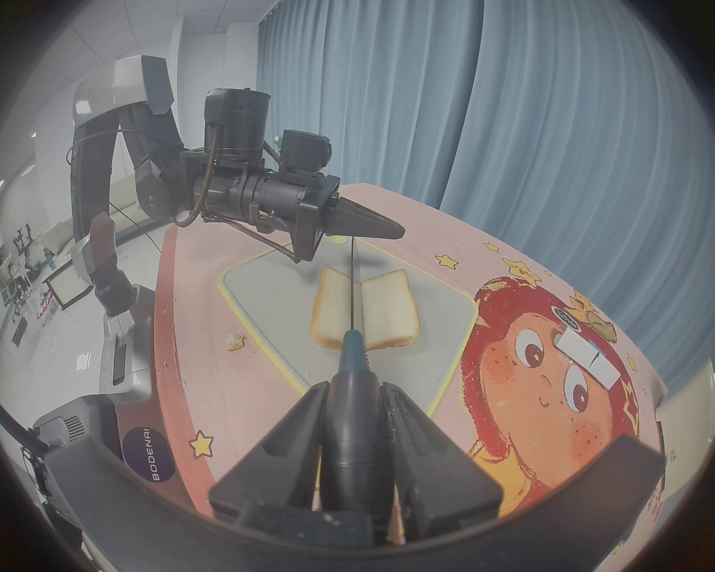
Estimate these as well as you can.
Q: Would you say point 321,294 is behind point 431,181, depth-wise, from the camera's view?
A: no
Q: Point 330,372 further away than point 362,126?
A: no
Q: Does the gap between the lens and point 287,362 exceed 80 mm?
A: yes
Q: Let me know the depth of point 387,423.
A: ~65 mm
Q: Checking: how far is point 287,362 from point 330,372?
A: ~35 mm
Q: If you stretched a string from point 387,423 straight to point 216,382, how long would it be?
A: ~134 mm
